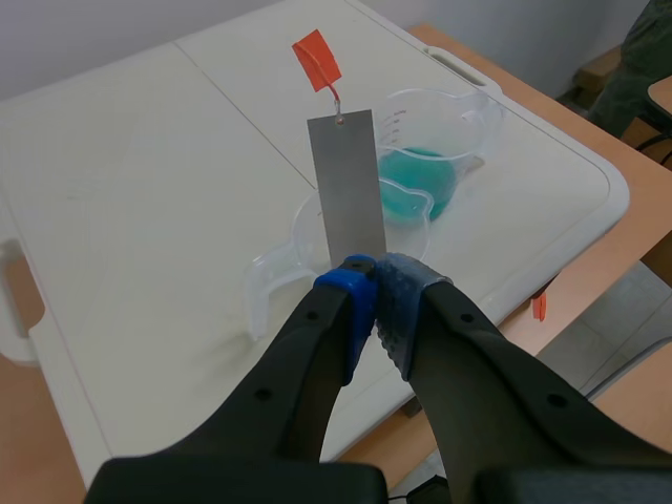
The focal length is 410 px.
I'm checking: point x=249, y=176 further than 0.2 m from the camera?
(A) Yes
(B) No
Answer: A
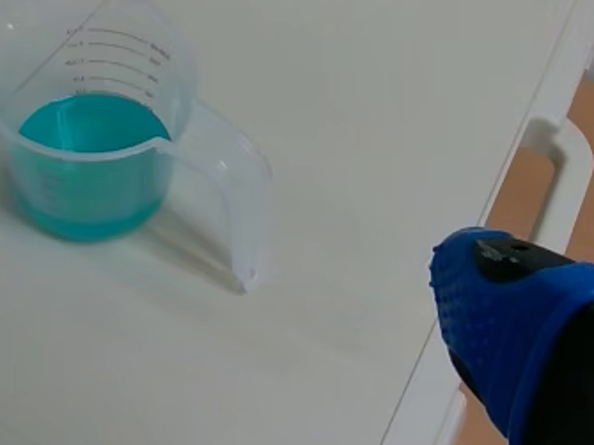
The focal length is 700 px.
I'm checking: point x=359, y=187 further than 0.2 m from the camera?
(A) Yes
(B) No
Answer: A
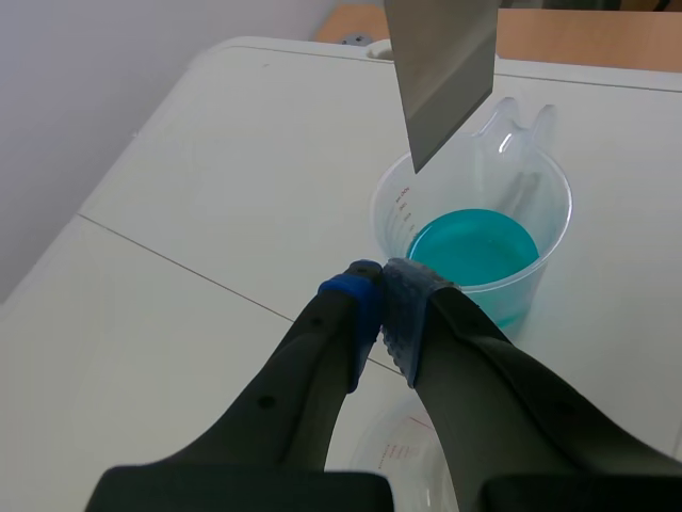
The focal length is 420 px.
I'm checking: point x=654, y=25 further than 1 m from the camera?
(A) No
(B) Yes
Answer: A
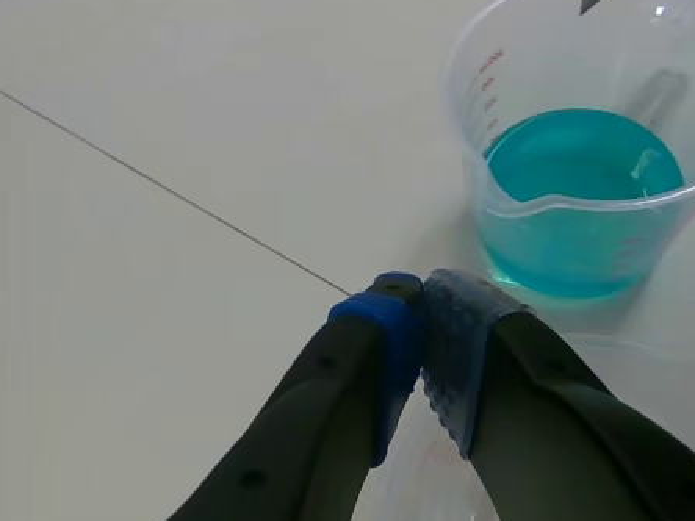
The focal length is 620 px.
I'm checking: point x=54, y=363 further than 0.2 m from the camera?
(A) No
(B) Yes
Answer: B
